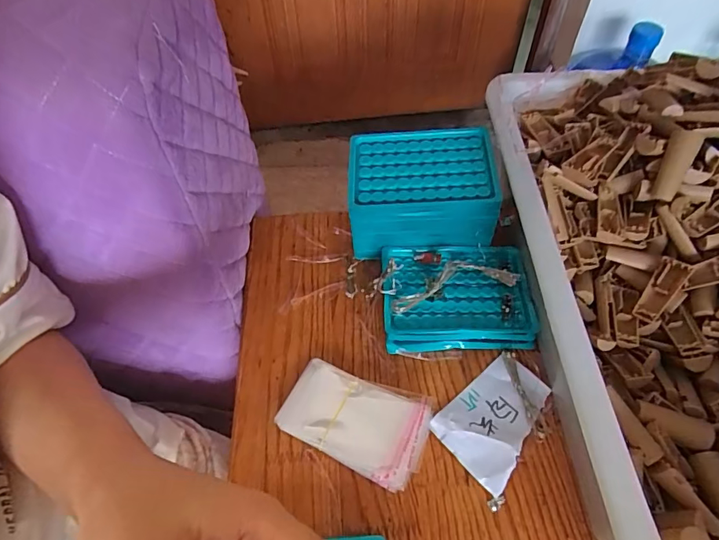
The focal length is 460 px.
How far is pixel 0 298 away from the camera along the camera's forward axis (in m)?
0.273

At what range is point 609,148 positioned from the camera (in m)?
0.344

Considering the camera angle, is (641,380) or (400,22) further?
(400,22)

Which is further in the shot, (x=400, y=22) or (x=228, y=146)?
(x=400, y=22)

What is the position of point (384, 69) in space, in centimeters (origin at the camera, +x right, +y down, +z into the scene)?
(6.8, -53.1, 124.4)

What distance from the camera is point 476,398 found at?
1.216 ft

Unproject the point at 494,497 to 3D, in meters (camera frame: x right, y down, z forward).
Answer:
(0.099, 0.166, 0.327)

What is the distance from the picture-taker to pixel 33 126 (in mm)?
265

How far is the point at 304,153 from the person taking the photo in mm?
1292

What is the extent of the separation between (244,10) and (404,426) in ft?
3.801

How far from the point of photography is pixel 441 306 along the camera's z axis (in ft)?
1.319

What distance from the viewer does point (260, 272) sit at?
462mm

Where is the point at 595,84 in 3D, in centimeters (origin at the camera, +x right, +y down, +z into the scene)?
(20.6, -16.2, 40.1)

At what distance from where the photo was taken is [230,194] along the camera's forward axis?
0.405m

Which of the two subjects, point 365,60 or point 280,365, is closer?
point 280,365

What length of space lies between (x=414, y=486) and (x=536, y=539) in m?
0.091

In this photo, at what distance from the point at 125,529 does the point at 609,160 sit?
37.6 cm

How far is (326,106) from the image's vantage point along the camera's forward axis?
1.298 m

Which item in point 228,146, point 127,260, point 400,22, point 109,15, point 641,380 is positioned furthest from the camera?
point 400,22

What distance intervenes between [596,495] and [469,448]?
96mm

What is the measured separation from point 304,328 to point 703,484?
0.312 meters

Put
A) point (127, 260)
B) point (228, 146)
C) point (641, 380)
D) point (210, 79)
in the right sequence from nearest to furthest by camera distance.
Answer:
point (641, 380)
point (127, 260)
point (210, 79)
point (228, 146)

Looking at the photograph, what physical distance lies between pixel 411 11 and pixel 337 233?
3.026 ft
